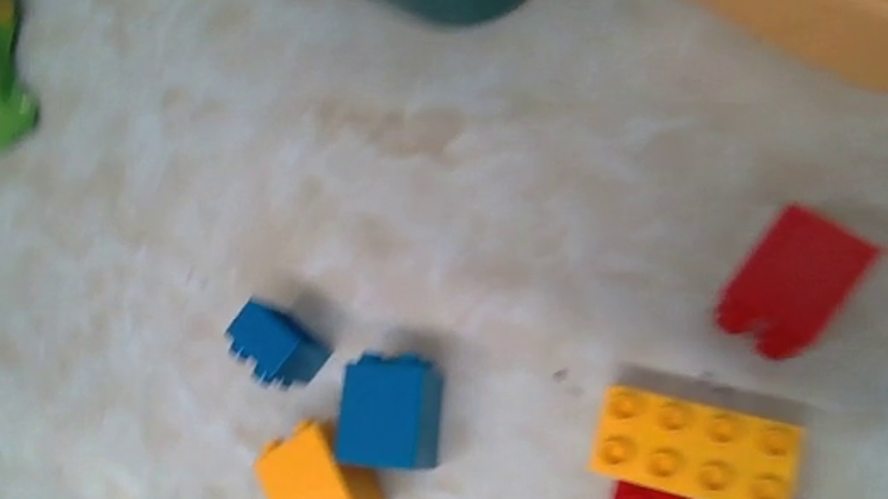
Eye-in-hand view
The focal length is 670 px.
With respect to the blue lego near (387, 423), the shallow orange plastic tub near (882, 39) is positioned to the right in the frame.
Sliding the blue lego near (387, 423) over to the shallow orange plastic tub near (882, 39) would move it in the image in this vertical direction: up.
